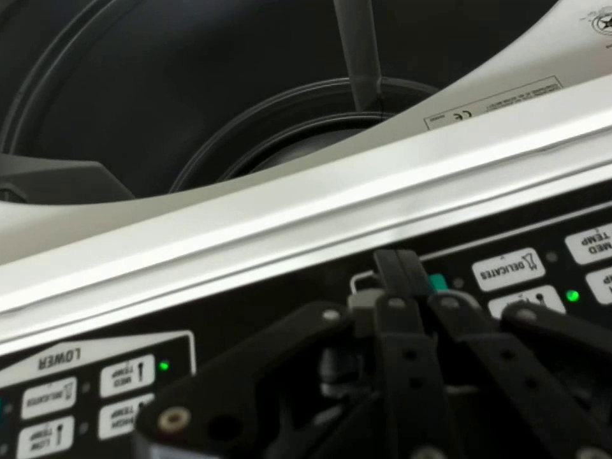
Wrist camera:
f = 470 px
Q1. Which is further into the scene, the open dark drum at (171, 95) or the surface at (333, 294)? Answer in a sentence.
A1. Given the open dark drum at (171, 95) and the surface at (333, 294), the farther one from the lens is the open dark drum at (171, 95).

